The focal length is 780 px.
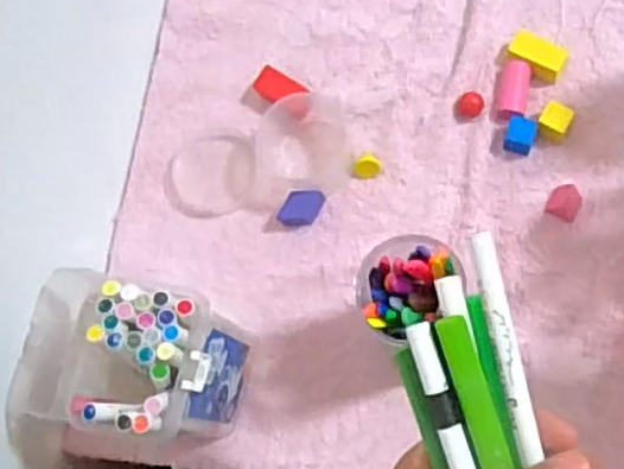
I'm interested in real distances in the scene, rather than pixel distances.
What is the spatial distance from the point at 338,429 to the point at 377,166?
185mm

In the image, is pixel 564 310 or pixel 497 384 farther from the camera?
pixel 564 310

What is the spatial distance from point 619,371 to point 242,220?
0.287 m

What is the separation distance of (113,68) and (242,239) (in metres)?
0.152

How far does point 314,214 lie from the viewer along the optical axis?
566 mm

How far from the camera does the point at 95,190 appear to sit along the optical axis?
22.65 inches

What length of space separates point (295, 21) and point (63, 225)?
0.233 m

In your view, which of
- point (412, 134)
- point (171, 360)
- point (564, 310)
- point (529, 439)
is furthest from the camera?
point (412, 134)

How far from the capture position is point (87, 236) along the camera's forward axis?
0.568m

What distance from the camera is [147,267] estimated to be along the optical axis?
0.586 metres

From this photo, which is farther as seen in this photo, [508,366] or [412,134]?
[412,134]

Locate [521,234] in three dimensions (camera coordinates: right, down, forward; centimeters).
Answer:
(14.7, 0.0, 53.1)

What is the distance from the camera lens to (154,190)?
1.975 ft

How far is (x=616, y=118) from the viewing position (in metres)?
0.545

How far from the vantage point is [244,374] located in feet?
1.786

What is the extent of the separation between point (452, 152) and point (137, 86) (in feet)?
0.810

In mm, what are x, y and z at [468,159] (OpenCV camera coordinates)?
(114, -54, 557)

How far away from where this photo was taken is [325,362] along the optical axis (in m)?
0.541

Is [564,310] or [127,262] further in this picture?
[127,262]

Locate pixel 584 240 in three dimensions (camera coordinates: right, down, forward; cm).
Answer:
(18.9, 0.4, 52.0)

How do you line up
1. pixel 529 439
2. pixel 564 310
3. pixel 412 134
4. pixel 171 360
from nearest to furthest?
pixel 529 439, pixel 171 360, pixel 564 310, pixel 412 134

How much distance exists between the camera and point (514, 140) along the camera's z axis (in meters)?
0.542

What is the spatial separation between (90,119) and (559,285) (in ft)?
1.120
